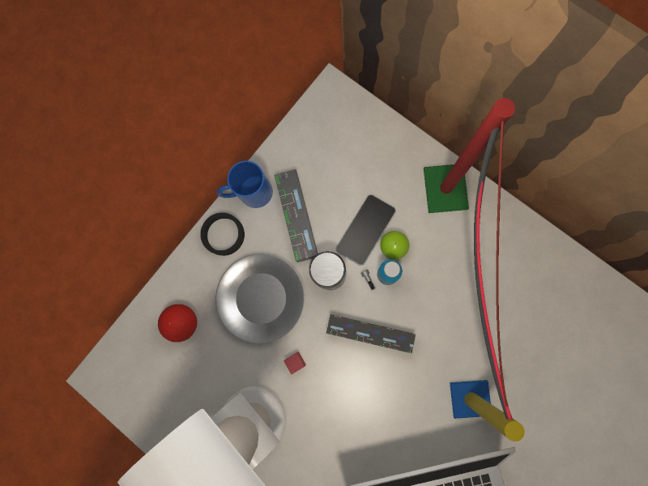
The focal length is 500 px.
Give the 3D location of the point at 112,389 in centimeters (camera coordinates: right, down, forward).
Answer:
(-46.4, 32.1, 110.1)

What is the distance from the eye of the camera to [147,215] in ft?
6.525

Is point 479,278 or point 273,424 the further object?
point 273,424

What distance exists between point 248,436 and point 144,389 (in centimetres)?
45.7

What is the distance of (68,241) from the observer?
1.993 meters

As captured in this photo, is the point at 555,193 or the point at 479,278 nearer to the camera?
the point at 479,278

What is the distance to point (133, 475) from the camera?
47.2cm

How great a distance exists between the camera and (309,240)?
1.083 meters

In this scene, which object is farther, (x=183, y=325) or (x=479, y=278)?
(x=183, y=325)

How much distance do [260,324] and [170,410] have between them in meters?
0.267

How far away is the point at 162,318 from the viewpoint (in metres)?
1.047

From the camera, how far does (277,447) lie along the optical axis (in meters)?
1.063

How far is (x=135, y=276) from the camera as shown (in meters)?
1.957

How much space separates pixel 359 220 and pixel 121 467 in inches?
55.99

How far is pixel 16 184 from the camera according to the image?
204.0 cm

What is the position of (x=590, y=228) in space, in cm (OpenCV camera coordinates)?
(60.5, -3.2, 114.3)

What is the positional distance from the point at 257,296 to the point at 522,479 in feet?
2.189

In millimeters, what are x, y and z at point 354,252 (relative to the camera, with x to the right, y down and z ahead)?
(67, 20, 1103)

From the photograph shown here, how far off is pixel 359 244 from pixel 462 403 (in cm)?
39.6

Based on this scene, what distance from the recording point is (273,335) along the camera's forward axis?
42.54 inches

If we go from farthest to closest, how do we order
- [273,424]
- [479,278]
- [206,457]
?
[273,424] > [479,278] > [206,457]

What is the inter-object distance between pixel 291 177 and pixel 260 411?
0.493 m

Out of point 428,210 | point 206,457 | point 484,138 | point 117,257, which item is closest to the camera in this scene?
point 206,457
